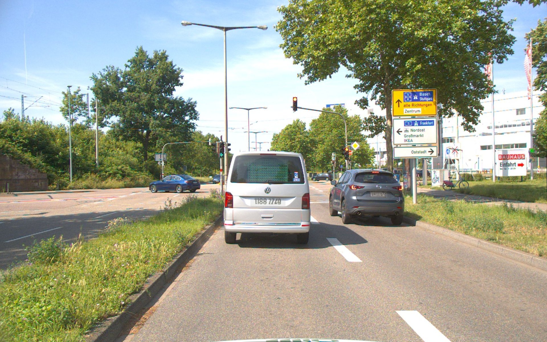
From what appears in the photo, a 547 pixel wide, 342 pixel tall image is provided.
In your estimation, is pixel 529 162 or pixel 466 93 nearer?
pixel 466 93

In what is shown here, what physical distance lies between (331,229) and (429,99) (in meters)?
10.5

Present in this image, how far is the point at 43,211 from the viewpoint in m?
22.6

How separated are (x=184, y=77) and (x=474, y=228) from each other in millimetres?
71989

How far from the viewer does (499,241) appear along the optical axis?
9.58 metres

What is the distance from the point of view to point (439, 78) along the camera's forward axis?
21.8 m

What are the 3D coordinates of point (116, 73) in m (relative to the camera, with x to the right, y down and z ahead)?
(-25.71, -14.40, 73.14)

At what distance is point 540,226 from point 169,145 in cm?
6422

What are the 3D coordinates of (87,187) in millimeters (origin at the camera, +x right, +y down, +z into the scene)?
(-19975, 1931, 48132)

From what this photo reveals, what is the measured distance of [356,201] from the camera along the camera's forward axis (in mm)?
13647

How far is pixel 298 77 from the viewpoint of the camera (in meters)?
22.7

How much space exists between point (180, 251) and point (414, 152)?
49.0ft

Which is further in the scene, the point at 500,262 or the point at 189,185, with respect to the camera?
the point at 189,185

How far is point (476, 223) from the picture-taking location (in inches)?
457

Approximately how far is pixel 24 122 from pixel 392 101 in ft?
143

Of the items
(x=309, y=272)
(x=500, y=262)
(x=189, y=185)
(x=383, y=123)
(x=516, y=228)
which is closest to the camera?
(x=309, y=272)

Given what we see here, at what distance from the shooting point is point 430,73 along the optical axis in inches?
857

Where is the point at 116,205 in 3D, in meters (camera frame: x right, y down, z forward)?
(-8.77, 1.94, 25.04)

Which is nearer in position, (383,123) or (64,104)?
(383,123)

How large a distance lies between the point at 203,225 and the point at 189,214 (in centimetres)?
183

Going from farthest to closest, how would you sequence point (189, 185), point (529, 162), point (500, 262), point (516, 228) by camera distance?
point (529, 162) → point (189, 185) → point (516, 228) → point (500, 262)

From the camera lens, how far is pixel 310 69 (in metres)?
22.8

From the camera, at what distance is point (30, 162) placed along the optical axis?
148 feet
